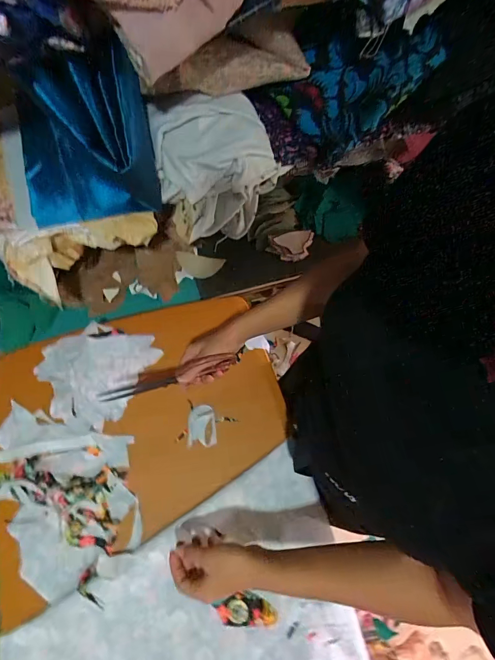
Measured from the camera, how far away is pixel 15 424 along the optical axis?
0.566 m

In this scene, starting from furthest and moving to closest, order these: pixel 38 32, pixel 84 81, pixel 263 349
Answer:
pixel 263 349, pixel 84 81, pixel 38 32

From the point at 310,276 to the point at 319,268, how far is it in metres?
0.017

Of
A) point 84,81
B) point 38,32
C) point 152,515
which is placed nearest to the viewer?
point 38,32

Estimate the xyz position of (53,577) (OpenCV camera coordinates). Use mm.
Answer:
(-284, 361, 502)

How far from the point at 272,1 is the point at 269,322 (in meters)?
0.375

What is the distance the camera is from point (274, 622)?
0.488 metres

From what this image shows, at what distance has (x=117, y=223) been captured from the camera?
51.1 centimetres

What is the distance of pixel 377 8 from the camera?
39.1cm

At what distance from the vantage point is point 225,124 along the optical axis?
1.638 feet

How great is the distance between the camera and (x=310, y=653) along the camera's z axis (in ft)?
1.572

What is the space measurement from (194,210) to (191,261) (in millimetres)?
231

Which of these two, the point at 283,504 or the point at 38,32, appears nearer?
the point at 38,32

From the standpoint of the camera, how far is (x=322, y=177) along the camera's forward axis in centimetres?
60.2

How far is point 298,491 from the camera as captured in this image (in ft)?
1.789

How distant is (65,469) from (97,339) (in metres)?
0.217

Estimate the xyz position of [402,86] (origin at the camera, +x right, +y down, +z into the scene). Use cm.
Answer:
(23.3, -36.7, 51.9)

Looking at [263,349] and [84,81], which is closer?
[84,81]

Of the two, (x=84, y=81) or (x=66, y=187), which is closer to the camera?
(x=84, y=81)

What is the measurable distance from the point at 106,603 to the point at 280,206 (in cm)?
80.1

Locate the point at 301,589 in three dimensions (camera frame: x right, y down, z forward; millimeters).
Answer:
(58, 281, 373)

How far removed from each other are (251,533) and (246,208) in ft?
1.710

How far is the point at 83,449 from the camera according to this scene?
1.848 feet
